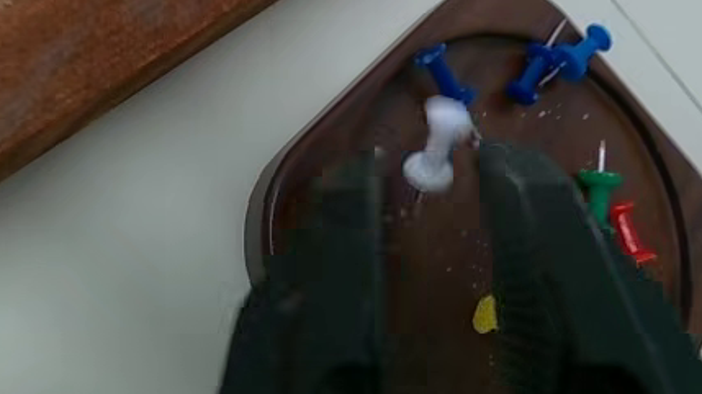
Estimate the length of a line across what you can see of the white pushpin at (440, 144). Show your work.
True size ≈ 2.1 cm
Edges: (423, 192), (457, 101)
Apparent size = √((457 - 423)² + (192 - 101)²) = 97 px
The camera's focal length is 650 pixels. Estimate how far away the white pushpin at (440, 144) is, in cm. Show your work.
Distance from the camera = focal length · true size / apparent size = 650 · 2.1 / 97 = 14.1 cm
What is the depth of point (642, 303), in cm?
6.4
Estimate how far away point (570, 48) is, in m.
0.156
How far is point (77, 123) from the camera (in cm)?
10.9
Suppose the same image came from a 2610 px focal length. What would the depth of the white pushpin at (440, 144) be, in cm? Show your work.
Distance from the camera = focal length · true size / apparent size = 2610 · 2.1 / 97 = 56.5 cm
